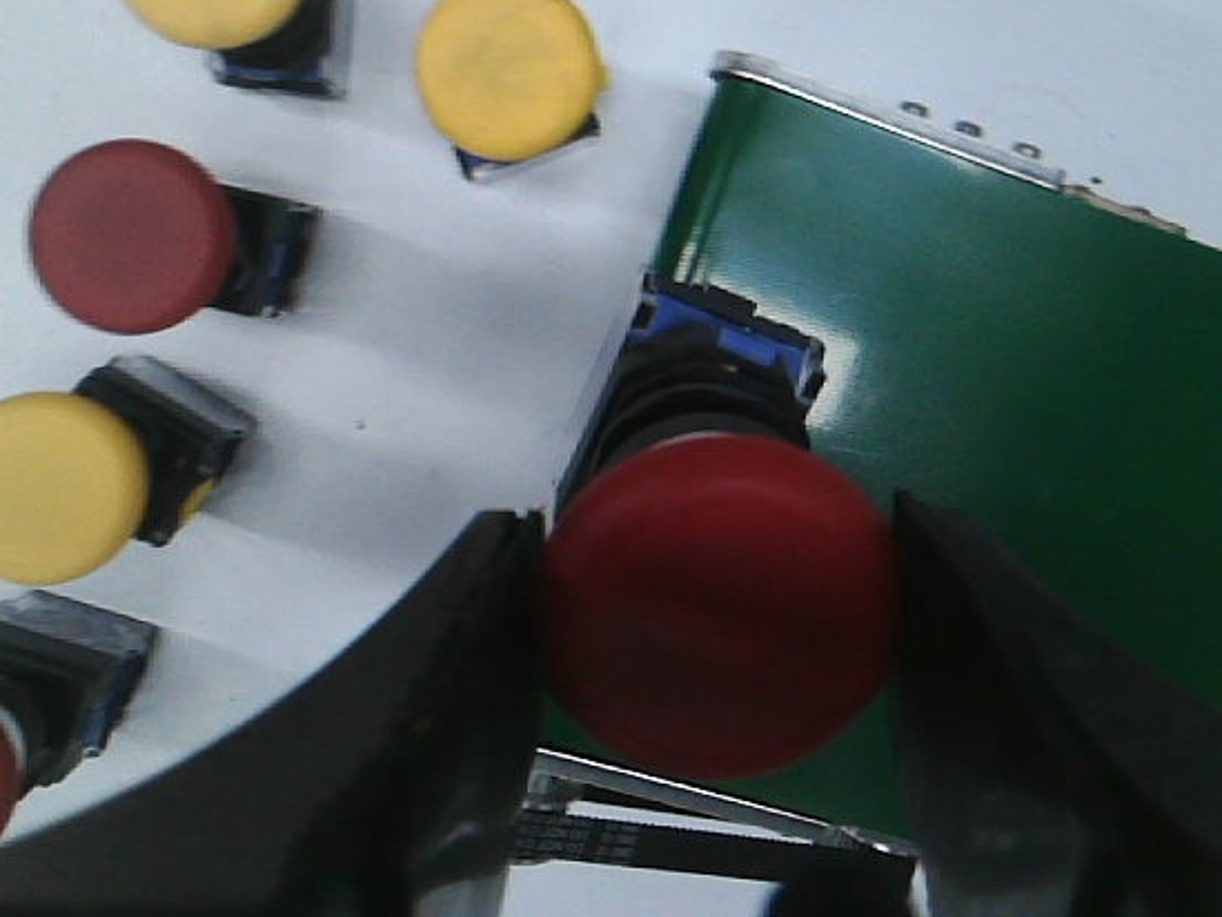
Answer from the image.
<question>Which of the yellow button near (x=74, y=472) or the red button near (x=134, y=225) would a wiper moving upward from the image's bottom border reach sooner?</question>
<answer>the yellow button</answer>
<question>If this photo were flipped upside down, would the yellow button near (x=74, y=472) appear below the red button near (x=134, y=225)?</question>
<answer>no</answer>
